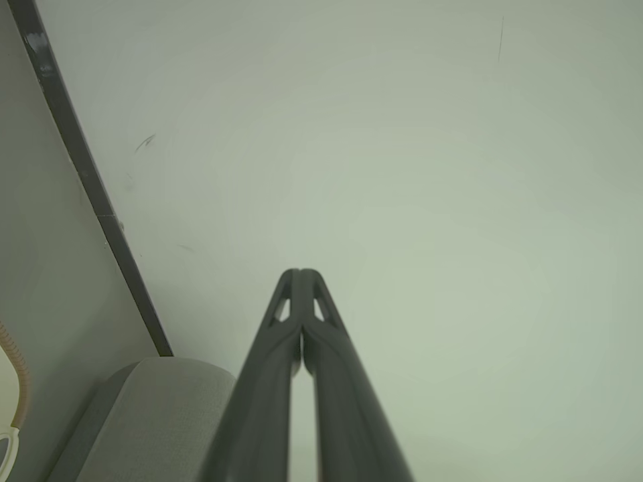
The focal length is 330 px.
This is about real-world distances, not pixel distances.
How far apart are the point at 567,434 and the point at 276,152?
995mm

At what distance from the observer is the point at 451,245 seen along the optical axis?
601mm

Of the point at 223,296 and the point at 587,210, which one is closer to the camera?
the point at 587,210

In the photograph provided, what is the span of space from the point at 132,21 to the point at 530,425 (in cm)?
123.6

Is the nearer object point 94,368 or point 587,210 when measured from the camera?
point 587,210

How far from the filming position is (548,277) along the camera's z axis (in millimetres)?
613

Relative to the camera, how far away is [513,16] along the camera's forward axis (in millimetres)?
435

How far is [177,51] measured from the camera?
1.737 feet

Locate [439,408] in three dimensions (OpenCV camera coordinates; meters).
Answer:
(0.299, 0.423, 0.808)

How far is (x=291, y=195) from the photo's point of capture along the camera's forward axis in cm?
59.1

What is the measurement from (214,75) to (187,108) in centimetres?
7.7

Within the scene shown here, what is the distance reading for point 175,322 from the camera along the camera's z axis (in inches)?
30.74

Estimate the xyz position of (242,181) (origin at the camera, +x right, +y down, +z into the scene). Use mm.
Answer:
(-145, -109, 595)

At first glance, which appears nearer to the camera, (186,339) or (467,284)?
(467,284)

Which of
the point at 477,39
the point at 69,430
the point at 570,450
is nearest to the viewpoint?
the point at 477,39

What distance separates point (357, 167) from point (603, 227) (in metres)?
0.435

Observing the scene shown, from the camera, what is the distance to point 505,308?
65.3cm

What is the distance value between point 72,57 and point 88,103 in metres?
0.081

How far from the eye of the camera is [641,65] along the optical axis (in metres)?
0.446

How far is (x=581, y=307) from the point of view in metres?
0.638

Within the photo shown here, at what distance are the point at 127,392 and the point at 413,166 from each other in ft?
2.407

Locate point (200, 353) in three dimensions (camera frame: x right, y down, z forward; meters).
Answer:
(-0.314, 0.291, 0.812)

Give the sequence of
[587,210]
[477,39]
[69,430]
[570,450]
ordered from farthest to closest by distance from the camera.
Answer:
1. [570,450]
2. [69,430]
3. [587,210]
4. [477,39]
